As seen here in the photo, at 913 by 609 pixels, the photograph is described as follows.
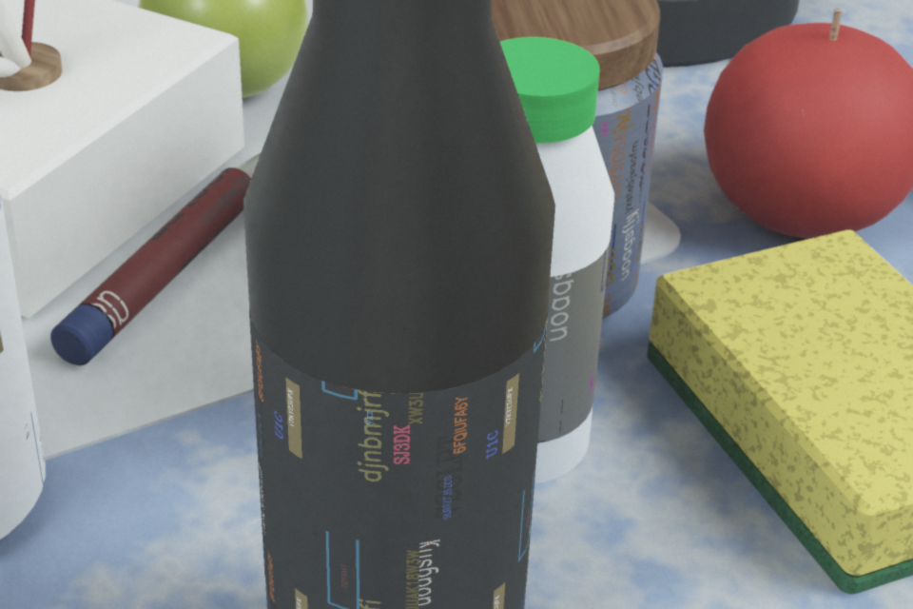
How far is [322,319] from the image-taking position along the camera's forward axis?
29.6cm

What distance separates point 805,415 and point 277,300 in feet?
0.60

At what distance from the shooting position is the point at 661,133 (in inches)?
23.91

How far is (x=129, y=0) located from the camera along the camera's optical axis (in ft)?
2.23

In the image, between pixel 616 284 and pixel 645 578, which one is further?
pixel 616 284

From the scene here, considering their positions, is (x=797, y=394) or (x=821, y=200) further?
(x=821, y=200)

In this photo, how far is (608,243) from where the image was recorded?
16.58 inches

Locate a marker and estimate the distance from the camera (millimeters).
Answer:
[152, 266], 505 millimeters

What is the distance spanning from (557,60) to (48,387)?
185mm

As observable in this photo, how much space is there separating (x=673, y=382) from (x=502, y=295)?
196 mm

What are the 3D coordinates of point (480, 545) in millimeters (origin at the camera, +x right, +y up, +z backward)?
(5, -50, -334)

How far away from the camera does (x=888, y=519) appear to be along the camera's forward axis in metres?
0.41

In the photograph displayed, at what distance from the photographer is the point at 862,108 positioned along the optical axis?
1.670ft

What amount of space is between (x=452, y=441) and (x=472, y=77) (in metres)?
0.07

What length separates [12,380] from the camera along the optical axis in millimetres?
404

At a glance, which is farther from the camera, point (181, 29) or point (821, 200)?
point (181, 29)

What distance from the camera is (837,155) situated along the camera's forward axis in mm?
510

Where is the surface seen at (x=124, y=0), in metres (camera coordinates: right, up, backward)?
(-0.139, 0.127, -0.680)
